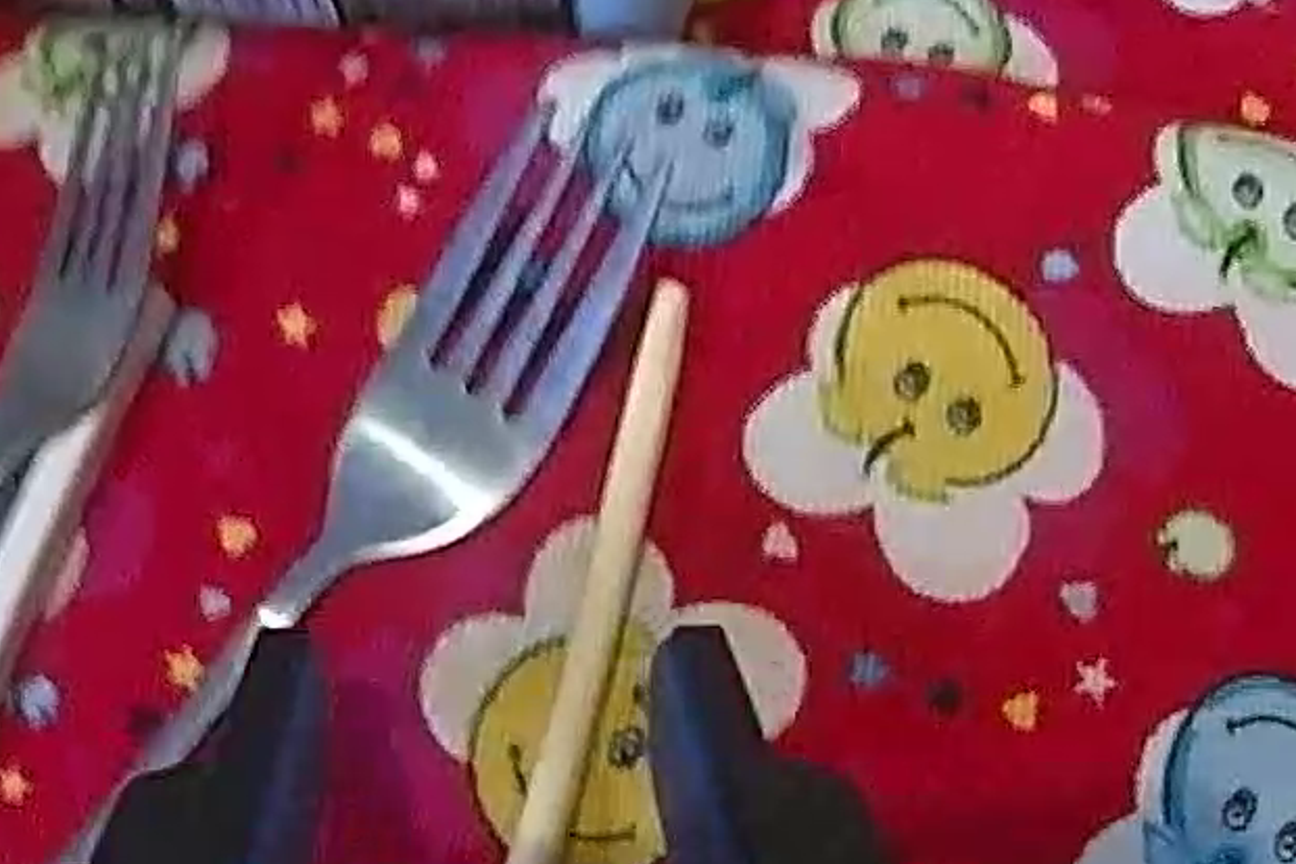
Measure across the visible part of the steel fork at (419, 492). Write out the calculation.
Physical size: about 2.0 cm
Endpoints: (337, 443), (477, 527)
Size in pixels = sqrt((477 - 337)^2 + (527 - 443)^2) = 163 px
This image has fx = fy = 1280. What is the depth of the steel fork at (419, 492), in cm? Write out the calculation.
Distance from the camera = focal length * physical size / size in pixels = 1280 * 2.0 / 163 = 15.7 cm
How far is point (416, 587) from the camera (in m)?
0.142
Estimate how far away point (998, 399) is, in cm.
13.7
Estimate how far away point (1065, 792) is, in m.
0.118
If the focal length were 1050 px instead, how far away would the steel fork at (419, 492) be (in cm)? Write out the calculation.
Distance from the camera = focal length * physical size / size in pixels = 1050 * 2.0 / 163 = 12.9 cm
